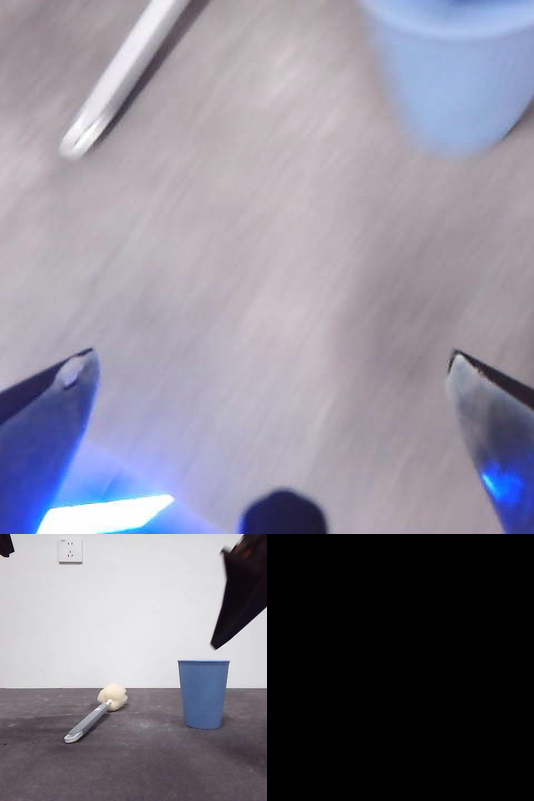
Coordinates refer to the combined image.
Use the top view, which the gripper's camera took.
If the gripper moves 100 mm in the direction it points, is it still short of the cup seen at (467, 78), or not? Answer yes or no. No.
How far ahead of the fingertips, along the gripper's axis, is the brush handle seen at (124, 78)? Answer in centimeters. 21.0 cm.
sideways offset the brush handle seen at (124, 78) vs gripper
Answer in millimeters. Left 91 mm.
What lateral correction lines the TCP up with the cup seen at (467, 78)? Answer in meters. Right 0.062 m.
